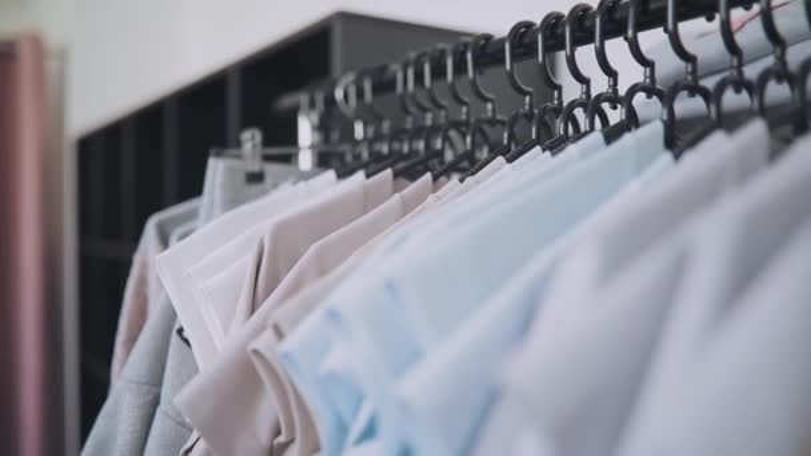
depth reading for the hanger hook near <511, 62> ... 4.3 ft.
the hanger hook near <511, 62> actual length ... 0.3 ft.
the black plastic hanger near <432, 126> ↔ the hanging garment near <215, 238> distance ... 1.0 ft.
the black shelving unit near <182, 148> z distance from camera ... 8.1 ft.
